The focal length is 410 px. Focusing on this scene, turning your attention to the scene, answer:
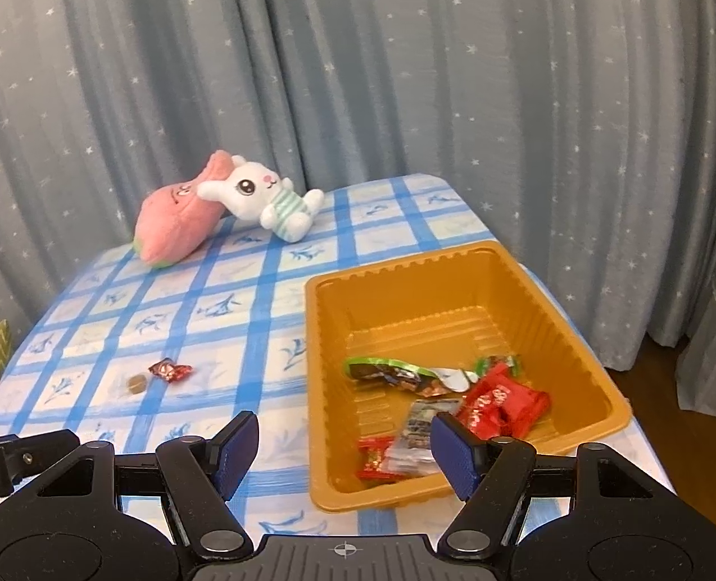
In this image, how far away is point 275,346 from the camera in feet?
1.543

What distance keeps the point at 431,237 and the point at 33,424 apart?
2.037 feet

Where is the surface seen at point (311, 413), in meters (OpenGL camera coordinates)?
(-0.033, -0.088, -0.292)

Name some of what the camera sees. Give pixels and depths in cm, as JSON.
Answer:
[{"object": "silver packet", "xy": [416, 431], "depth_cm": 29.9}, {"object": "loose candy", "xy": [170, 370], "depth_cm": 44.0}, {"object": "tray", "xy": [458, 268], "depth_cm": 45.0}, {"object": "red packet", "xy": [506, 403], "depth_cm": 31.3}]

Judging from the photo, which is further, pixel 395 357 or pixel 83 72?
pixel 83 72

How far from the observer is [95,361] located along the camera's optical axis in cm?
50.7

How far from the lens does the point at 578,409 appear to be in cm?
27.8

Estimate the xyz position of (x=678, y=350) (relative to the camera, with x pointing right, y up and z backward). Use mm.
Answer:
(1203, -196, -1232)

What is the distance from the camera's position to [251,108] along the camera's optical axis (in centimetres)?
77.2

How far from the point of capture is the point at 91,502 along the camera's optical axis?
5.6cm

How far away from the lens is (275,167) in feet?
2.815

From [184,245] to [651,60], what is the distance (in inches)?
44.72

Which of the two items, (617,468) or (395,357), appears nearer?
(617,468)

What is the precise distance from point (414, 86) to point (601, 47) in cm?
49.6

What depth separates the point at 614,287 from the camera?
1.103m

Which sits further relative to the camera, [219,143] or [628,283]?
[628,283]

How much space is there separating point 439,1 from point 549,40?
29.7 centimetres

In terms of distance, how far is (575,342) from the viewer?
0.970ft
